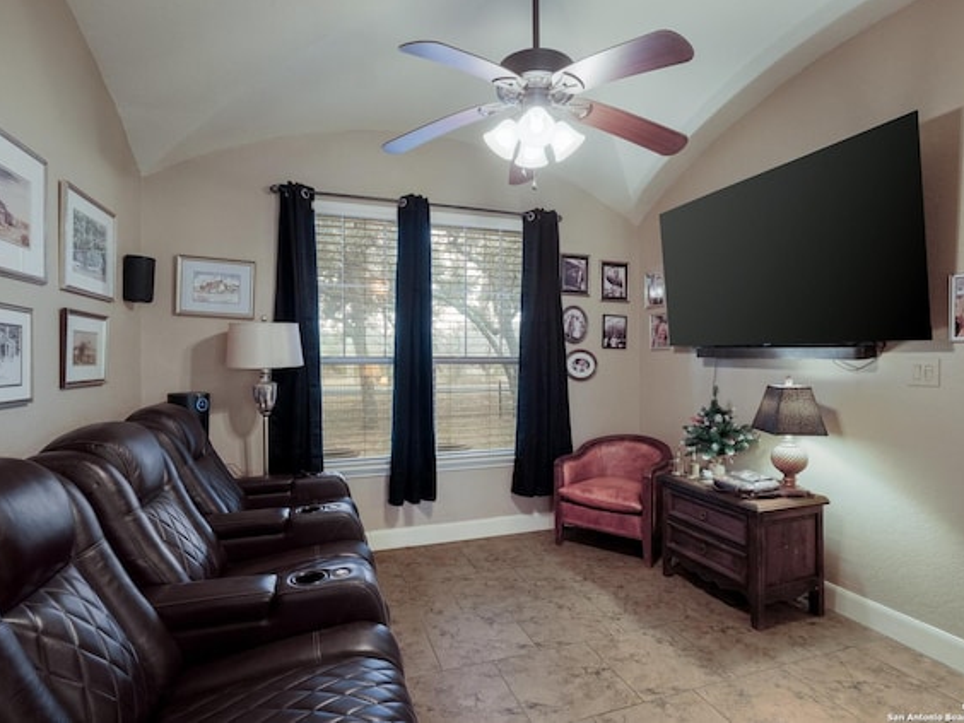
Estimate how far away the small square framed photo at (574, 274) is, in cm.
407.0
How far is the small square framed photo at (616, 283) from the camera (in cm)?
419.9
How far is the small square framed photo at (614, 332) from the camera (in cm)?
420.3
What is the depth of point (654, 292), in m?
4.027
